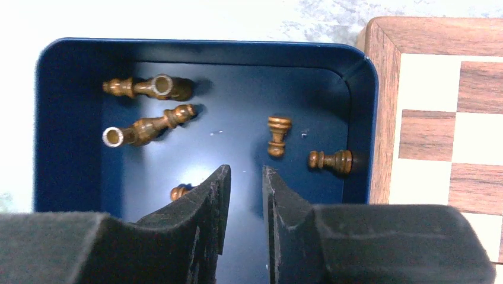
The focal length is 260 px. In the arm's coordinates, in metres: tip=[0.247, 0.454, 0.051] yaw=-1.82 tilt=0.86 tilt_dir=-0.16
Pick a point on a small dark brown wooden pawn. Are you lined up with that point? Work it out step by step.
Small dark brown wooden pawn: pixel (337, 162)
Going straight down, the gripper lands at: (254, 165)
Gap right in the picture ~ 0.057 m
Gap up in the picture ~ 0.004 m
Picture right, in the arm's axes = (cos(yaw), sin(yaw)) = (cos(-1.82), sin(-1.82)) = (-0.247, -0.969)
Picture up, in the arm's axes = (-sin(yaw), cos(yaw)) = (0.969, -0.247)
Move = gap right * picture right + gap up * picture up = 0.057 * (-0.247, -0.969) + 0.004 * (0.969, -0.247) = (-0.010, -0.056) m
Goal = tip + move = (0.247, 0.454) + (-0.010, -0.056) = (0.237, 0.398) m
Length of the move = sqrt((-0.010)**2 + (-0.056)**2) = 0.057 m
Lined up (within 0.02 m)? 0.057 >= 0.02, so no
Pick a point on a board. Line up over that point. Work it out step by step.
Board: pixel (435, 55)
Going straight down, the gripper lands at: (254, 165)
Gap right in the picture ~ 0.111 m
Gap up in the picture ~ 0.068 m
Picture right, in the arm's axes = (cos(yaw), sin(yaw)) = (cos(-1.82), sin(-1.82)) = (-0.247, -0.969)
Picture up, in the arm's axes = (-sin(yaw), cos(yaw)) = (0.969, -0.247)
Move = gap right * picture right + gap up * picture up = 0.111 * (-0.247, -0.969) + 0.068 * (0.969, -0.247) = (0.038, -0.124) m
Goal = tip + move = (0.247, 0.454) + (0.038, -0.124) = (0.285, 0.330) m
Length of the move = sqrt(0.038**2 + (-0.124)**2) = 0.130 m
Lined up already (within 0.02 m)? 0.130 >= 0.02, so no
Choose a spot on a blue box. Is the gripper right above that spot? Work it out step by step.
Blue box: pixel (308, 82)
Going straight down, the gripper lands at: (254, 165)
Gap right in the picture ~ 0.039 m
Gap up in the picture ~ 0.058 m
Picture right, in the arm's axes = (cos(yaw), sin(yaw)) = (cos(-1.82), sin(-1.82)) = (-0.247, -0.969)
Picture up, in the arm's axes = (-sin(yaw), cos(yaw)) = (0.969, -0.247)
Move = gap right * picture right + gap up * picture up = 0.039 * (-0.247, -0.969) + 0.058 * (0.969, -0.247) = (0.047, -0.052) m
Goal = tip + move = (0.247, 0.454) + (0.047, -0.052) = (0.294, 0.402) m
Length of the move = sqrt(0.047**2 + (-0.052)**2) = 0.070 m
Lined up (within 0.02 m)? 0.070 >= 0.02, so no
